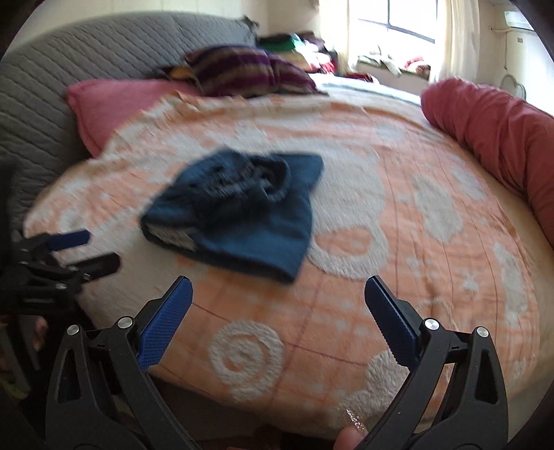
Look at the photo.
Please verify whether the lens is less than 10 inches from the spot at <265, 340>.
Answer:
yes
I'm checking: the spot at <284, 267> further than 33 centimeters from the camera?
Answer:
no
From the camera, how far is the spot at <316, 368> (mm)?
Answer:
137 millimeters
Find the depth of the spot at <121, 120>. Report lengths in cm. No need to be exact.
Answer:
44 centimeters
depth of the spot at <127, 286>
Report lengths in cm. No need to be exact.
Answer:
19 centimeters
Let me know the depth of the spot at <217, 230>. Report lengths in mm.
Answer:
222 millimeters
